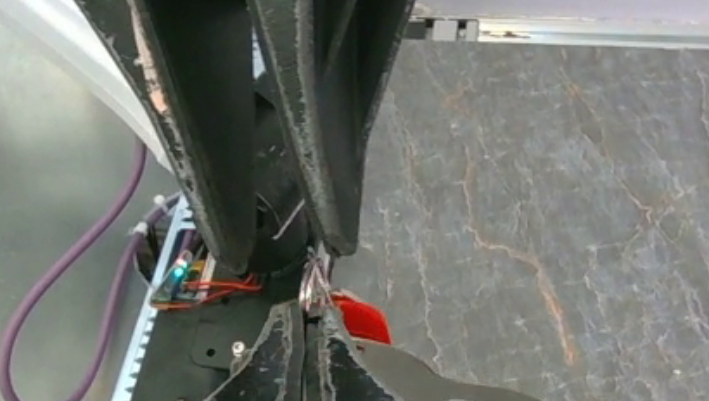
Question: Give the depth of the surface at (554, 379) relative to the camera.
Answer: approximately 47.6 centimeters

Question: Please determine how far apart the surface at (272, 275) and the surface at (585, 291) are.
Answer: approximately 21.3 centimeters

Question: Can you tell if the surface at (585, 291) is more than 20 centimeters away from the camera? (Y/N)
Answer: Y

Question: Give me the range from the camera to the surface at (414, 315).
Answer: approximately 51.1 centimeters

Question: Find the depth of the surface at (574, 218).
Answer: approximately 54.5 centimeters

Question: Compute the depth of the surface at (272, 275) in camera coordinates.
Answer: approximately 51.6 centimeters

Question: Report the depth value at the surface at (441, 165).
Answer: approximately 58.3 centimeters

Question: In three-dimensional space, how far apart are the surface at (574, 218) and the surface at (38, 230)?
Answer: approximately 40.6 centimeters

